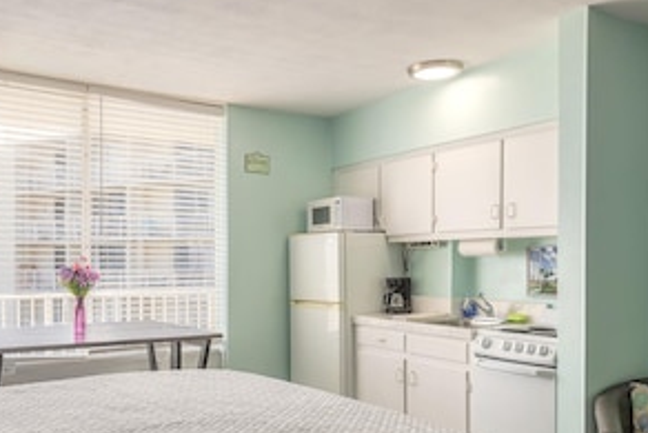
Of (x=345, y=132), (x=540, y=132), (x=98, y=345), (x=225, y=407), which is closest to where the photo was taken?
(x=225, y=407)

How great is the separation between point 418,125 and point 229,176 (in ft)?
4.79

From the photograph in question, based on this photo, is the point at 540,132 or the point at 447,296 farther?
the point at 447,296

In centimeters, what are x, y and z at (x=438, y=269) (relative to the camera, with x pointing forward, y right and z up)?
(468, 81, -41)

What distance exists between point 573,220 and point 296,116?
264 centimetres

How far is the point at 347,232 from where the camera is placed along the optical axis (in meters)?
4.68

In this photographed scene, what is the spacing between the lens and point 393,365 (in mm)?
4303

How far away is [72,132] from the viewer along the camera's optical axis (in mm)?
4226

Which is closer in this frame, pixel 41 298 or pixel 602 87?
pixel 602 87

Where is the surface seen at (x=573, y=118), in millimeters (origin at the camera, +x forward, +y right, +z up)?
(3316, 1213, 470)

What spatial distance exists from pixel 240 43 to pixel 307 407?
2.35 meters

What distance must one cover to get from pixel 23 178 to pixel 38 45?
983mm

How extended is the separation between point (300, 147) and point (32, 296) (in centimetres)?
246

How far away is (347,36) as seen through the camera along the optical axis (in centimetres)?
352

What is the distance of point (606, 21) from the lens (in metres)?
3.37

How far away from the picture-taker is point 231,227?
4.83 m

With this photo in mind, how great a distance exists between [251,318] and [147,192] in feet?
4.22

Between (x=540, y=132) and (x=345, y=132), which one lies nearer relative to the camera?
(x=540, y=132)

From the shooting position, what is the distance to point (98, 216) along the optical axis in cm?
430

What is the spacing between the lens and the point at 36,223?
159 inches

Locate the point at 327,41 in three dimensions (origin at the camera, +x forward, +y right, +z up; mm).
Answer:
(3572, -8, 964)

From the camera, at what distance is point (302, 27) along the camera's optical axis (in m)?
3.36

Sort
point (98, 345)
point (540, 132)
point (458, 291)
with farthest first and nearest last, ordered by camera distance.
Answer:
point (458, 291) > point (540, 132) > point (98, 345)
